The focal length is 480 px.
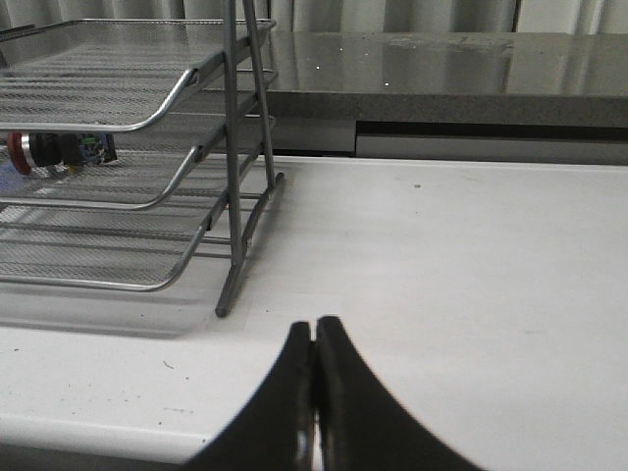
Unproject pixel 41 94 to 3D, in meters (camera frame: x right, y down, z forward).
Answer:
(-0.219, -0.105, 0.396)

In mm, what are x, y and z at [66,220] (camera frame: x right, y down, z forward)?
(-264, -4, 525)

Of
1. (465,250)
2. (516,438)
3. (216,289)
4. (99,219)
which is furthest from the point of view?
(99,219)

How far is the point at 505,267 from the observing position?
1.480 ft

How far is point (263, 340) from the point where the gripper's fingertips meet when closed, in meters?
0.26

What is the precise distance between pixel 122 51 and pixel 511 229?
1.602 feet

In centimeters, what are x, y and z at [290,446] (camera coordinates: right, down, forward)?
(-0.3, 3.0, 6.5)

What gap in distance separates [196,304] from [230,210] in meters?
0.09

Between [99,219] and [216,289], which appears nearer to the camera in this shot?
[216,289]

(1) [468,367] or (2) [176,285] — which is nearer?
(1) [468,367]

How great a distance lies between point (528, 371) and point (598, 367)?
0.05 meters

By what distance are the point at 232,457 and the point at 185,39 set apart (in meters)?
0.62

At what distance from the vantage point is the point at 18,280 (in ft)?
1.21

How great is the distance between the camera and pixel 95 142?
0.40 m

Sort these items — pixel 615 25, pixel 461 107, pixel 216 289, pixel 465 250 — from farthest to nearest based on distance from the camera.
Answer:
pixel 615 25
pixel 461 107
pixel 465 250
pixel 216 289

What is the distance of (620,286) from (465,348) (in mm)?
173

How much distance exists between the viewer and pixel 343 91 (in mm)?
651

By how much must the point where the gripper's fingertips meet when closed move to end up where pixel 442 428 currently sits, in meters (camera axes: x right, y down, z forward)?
(0.078, 0.094, 0.183)

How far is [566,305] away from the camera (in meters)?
0.40

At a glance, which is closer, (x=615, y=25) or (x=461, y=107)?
(x=461, y=107)

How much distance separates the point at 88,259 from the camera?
0.46 metres

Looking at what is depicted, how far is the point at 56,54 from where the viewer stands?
1.812 ft

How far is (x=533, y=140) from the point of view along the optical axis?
2.147 feet

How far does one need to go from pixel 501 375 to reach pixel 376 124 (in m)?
0.42

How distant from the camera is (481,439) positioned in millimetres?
293

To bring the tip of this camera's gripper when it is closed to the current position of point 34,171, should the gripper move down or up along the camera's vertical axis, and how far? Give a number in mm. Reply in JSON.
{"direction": "up", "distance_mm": 76}

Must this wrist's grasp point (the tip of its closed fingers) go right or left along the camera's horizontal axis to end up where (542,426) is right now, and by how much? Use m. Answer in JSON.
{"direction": "right", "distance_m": 0.139}
